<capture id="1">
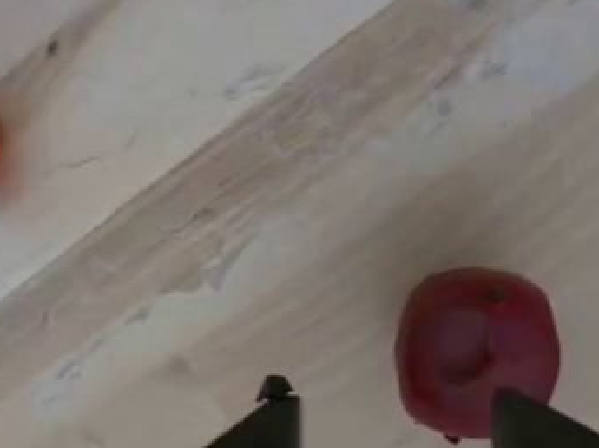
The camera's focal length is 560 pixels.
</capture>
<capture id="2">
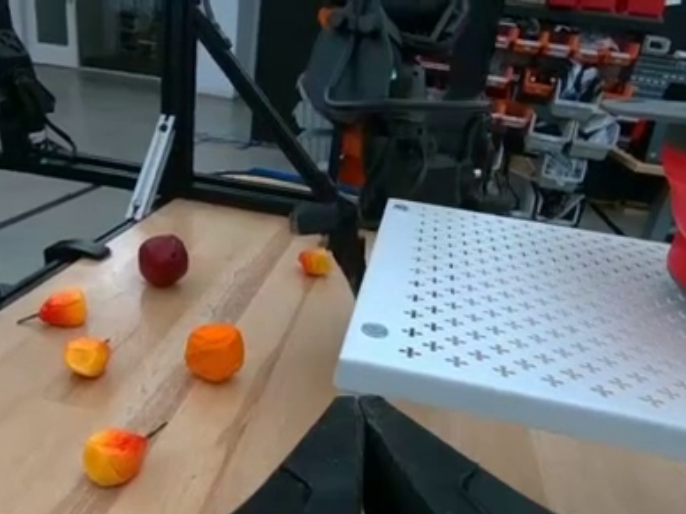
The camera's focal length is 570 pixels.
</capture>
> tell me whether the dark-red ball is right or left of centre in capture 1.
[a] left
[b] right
b
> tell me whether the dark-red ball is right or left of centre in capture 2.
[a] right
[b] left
b
